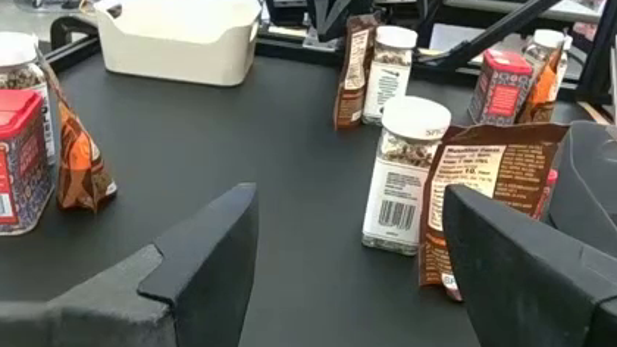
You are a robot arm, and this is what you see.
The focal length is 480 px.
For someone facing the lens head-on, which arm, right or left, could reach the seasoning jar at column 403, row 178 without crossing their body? Left.
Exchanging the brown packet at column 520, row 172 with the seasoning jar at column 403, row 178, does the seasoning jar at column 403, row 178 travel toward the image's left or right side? Right.
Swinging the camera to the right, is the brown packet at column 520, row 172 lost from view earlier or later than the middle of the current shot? Later.
